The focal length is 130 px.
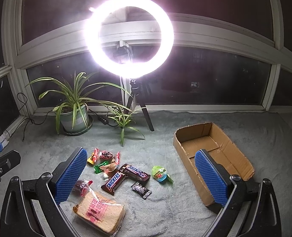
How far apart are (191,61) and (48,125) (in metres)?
0.784

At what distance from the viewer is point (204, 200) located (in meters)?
0.256

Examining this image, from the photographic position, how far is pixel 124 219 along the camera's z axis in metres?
0.241

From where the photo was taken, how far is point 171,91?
2.009 ft

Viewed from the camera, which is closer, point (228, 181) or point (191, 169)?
point (228, 181)

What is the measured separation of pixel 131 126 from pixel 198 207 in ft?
1.315

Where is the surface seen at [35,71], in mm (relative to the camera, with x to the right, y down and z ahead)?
(-666, -278, 536)

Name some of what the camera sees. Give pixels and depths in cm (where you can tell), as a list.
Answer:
- bagged bread slice (99, 211): 22.5 cm
- dark packet (141, 189): 30.9 cm
- ring light (130, 36)
- potted spider plant (74, 113): 41.2 cm
- green round sweet (160, 173): 33.5 cm
- empty cardboard box (214, 156)

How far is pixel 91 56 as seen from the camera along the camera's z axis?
20.16 inches

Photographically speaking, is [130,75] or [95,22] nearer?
[95,22]

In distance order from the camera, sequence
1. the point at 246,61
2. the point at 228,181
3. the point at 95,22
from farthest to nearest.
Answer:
the point at 246,61 → the point at 95,22 → the point at 228,181

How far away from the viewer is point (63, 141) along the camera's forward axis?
460 mm

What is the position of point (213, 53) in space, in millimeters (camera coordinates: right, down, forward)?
(313, -292, 490)

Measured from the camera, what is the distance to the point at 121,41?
426 millimetres

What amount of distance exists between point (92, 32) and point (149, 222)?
0.528 meters

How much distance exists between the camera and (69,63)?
1.726 feet

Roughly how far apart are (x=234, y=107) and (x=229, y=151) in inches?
15.19

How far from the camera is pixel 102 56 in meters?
0.355
